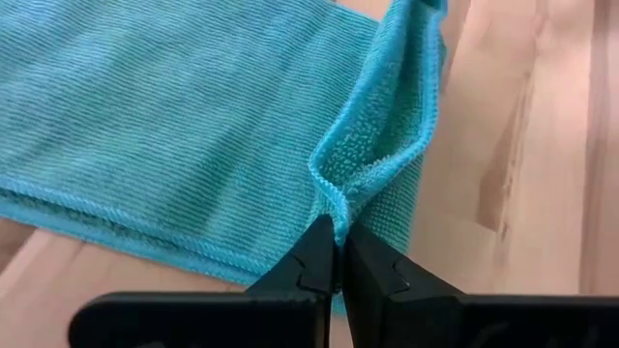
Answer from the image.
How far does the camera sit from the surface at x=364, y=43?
6.4 in from the camera.

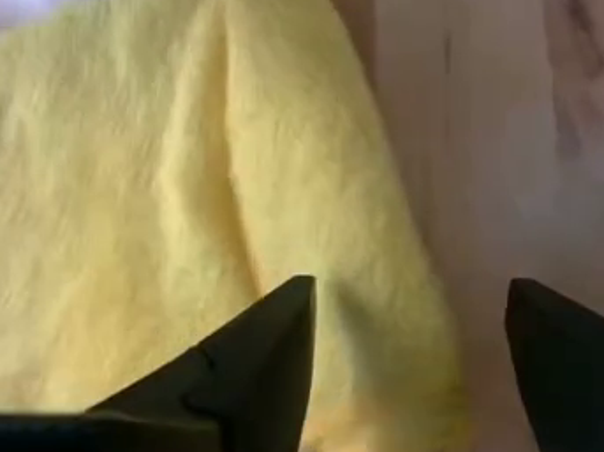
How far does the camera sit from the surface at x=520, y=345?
3.8 in from the camera.

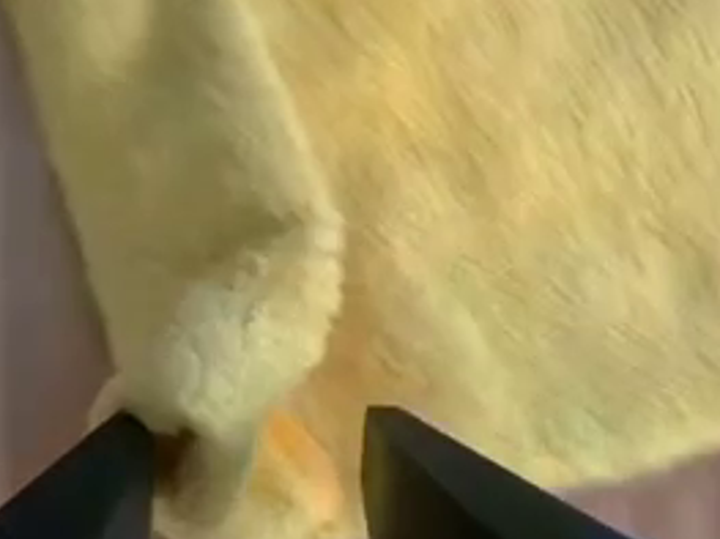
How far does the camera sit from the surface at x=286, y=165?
6.1 in from the camera.

